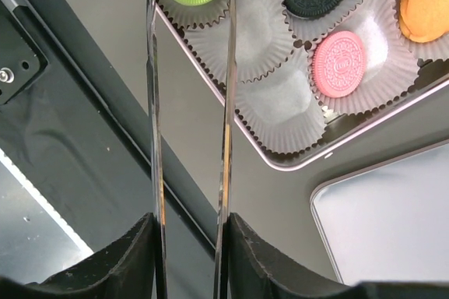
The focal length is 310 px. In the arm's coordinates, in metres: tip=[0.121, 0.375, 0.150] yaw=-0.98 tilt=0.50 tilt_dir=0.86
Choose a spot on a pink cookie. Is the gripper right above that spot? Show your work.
Pink cookie: at (338, 63)
Spot straight below the gripper: (216, 140)
Gap right in the image ~ 0.085 m
Gap up in the image ~ 0.069 m
Image right, in the arm's axes = (cos(yaw), sin(yaw)) = (cos(-0.98), sin(-0.98)) = (0.557, -0.830)
Image up, in the arm's axes = (-sin(yaw), cos(yaw)) = (0.830, 0.557)
Move = gap right * image right + gap up * image up = 0.085 * (0.557, -0.830) + 0.069 * (0.830, 0.557) = (0.105, -0.032) m
Target = tip + move = (0.121, 0.375) + (0.105, -0.032) = (0.226, 0.343) m
Distance to move = sqrt(0.105**2 + (-0.032)**2) = 0.110 m
Lined up (within 0.02 m)? 0.110 >= 0.02, so no
